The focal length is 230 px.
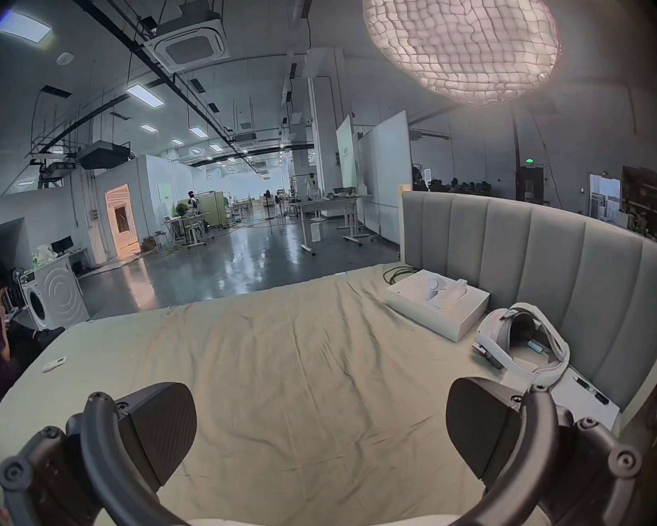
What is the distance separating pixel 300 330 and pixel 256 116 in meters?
7.981

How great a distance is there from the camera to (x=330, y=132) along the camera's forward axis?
552.5 cm

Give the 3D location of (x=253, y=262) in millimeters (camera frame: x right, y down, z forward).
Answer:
(-1130, -13, 3280)

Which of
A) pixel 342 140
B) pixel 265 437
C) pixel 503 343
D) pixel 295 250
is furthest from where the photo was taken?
pixel 342 140

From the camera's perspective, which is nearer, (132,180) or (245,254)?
(245,254)

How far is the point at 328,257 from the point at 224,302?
7.350ft

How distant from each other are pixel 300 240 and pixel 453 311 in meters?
3.732

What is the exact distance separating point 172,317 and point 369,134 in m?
3.792

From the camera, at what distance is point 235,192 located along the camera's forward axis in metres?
6.314

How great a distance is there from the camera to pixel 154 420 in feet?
0.158

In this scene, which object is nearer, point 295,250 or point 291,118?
point 295,250

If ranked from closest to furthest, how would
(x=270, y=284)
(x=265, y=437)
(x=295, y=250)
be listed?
(x=265, y=437) < (x=270, y=284) < (x=295, y=250)

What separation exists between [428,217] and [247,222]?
20.298ft

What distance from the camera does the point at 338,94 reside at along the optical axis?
207.58 inches

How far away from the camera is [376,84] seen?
5418mm

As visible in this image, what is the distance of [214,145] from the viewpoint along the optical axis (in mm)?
6210

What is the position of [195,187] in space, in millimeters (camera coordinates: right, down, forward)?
(-4114, -2415, 6030)

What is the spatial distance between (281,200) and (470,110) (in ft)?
18.562

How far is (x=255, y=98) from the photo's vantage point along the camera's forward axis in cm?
576.7

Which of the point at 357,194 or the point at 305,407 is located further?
the point at 357,194

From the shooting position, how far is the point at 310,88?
5.062 meters

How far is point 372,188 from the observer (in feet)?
12.376

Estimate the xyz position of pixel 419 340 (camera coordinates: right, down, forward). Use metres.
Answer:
(0.245, 0.202, 0.550)
